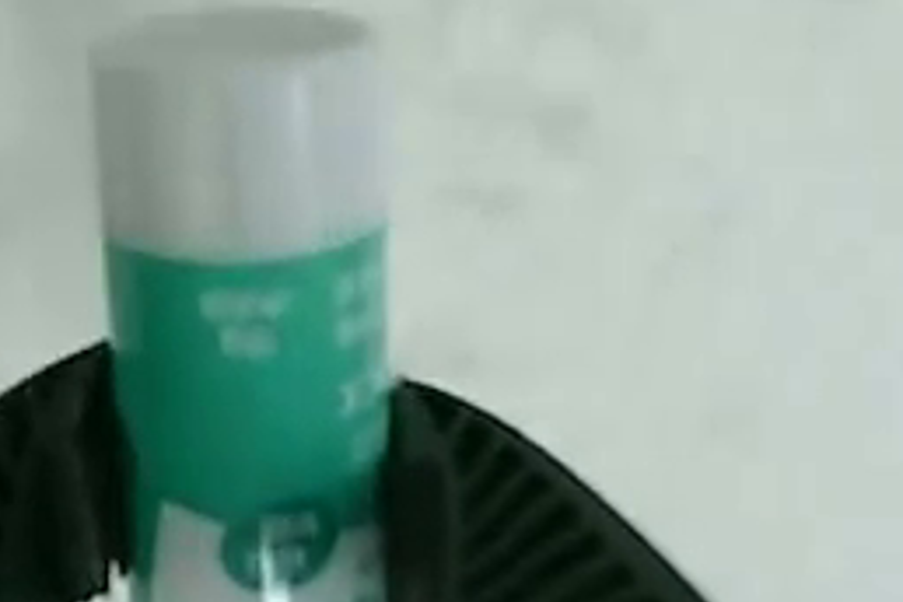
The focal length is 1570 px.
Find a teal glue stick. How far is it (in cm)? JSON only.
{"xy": [243, 190], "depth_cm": 11.6}
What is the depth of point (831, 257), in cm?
19.8
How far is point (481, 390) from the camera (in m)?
0.192
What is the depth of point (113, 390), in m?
0.130
